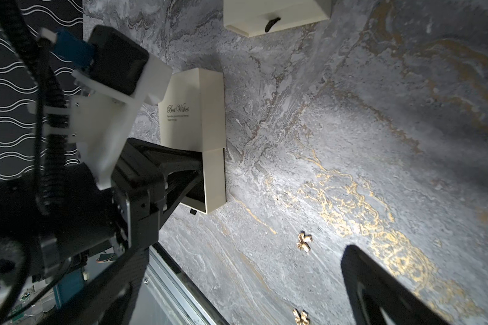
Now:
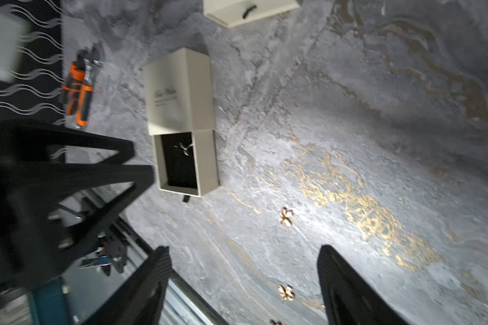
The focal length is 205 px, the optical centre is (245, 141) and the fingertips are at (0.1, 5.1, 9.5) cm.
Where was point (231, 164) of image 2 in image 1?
[247, 180]
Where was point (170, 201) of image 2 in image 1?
[183, 208]
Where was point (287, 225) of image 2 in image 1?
[305, 250]
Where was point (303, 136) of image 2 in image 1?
[326, 159]
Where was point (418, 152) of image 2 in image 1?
[463, 192]
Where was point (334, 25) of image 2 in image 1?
[368, 41]
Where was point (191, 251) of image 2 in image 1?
[204, 260]
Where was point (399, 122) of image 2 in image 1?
[441, 157]
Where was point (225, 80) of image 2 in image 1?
[243, 92]
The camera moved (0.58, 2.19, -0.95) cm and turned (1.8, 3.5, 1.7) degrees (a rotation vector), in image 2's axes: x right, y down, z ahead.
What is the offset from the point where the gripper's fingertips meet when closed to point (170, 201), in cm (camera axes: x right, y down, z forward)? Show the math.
Same point in image 1: (183, 208)
Lens distortion: small
Without the rotation = (183, 208) rotated by (-1.8, -3.5, -1.7) degrees = (170, 219)
Disparity in y = 219 − 201 = 18 px
Pixels from centre = 219 − 141 = 78 px
Depth = (focal length × move down − pixels from centre × move ahead) / disparity = (205 × 2.19 − 78 × (-0.95)) / 18 = (448.95 − (-74.1)) / 18 = 523.05 / 18 = 29.1 cm
Right of the camera ≈ -10.6 cm
Down from the camera ≈ 7.9 cm
Offset = (right, down, depth) − fingertips = (-10.6, 7.9, 29.1) − (0.1, 5.1, 9.5) = (-10.7, 2.8, 19.6) cm
Would the fingertips close on that exact spot? no
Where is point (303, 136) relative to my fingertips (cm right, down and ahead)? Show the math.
Same point in image 1: (326, 159)
Lens distortion: small
Without the rotation = (326, 159) rotated by (-1.8, -3.5, -1.7) degrees = (313, 163)
Disparity in y = 163 − 136 = 27 px
Pixels from centre = 163 − 141 = 22 px
Depth = (focal length × move down − pixels from centre × move ahead) / disparity = (205 × 2.19 − 22 × (-0.95)) / 27 = (448.95 − (-20.9)) / 27 = 469.85 / 27 = 17.4 cm
Right of the camera = (x − centre x) × depth / focal length = (303 − 245) × 17.4 / 205 = 4.9 cm
Down from the camera = (y − centre y) × depth / focal length = (136 − 141) × 17.4 / 205 = -0.4 cm
Offset = (right, down, depth) − fingertips = (4.9, -0.4, 17.4) − (0.1, 5.1, 9.5) = (4.8, -5.5, 7.9) cm
Would the fingertips close on that exact spot? no
